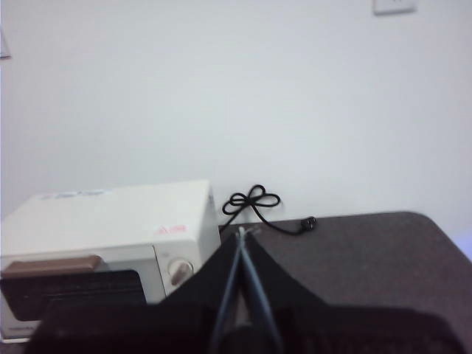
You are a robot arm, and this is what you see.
### Give the horizontal offset in the image from the fingertips to the oven at pixel (x=110, y=236). A rough figure will do.
left 0.20 m

### Tool tip moves 0.6 m along its heading. Still short of the oven at pixel (x=110, y=236) afterwards?
no

